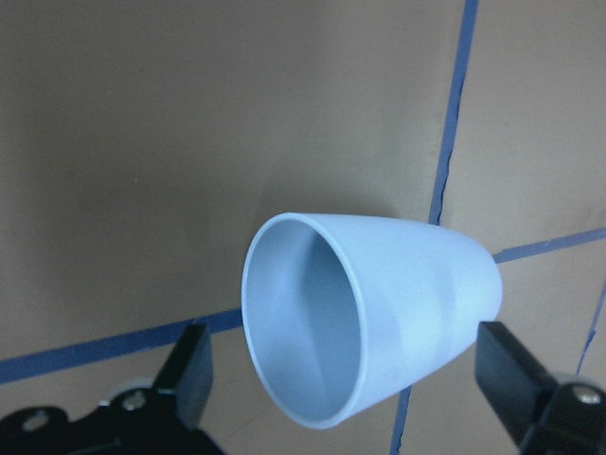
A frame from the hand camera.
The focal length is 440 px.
1. camera to the spot at pixel (587, 188) distance pls
33.2 centimetres
2. Is the distance from the camera to the spot at pixel (516, 321) smaller than the distance from the camera to the spot at pixel (149, 233)? Reply YES or NO.
NO
3. What's the camera's distance to the spot at pixel (563, 116)?
28.8 centimetres
